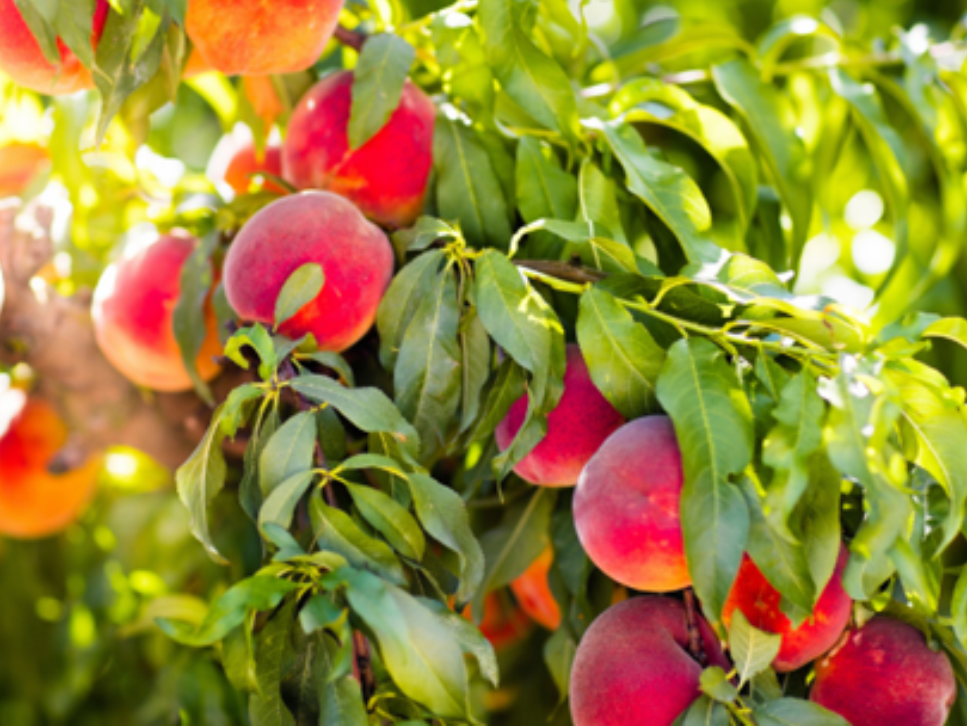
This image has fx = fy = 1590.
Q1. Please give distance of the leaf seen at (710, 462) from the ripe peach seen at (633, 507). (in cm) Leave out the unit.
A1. 4.8

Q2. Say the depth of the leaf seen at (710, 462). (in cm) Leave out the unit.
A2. 60.3

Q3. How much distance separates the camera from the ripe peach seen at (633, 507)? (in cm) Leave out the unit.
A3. 63.8

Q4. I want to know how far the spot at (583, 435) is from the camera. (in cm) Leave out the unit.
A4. 69.7

